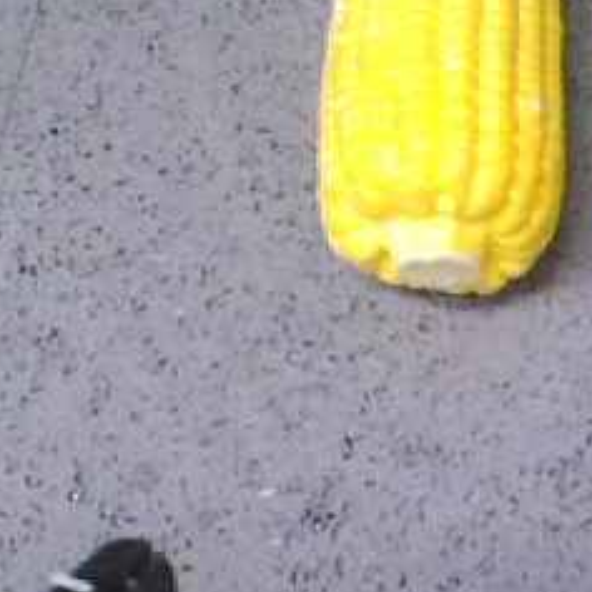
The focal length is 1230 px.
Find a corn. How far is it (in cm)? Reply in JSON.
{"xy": [442, 134], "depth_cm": 23.9}
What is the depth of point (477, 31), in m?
0.250
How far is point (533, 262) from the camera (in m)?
0.256
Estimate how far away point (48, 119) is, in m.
0.296
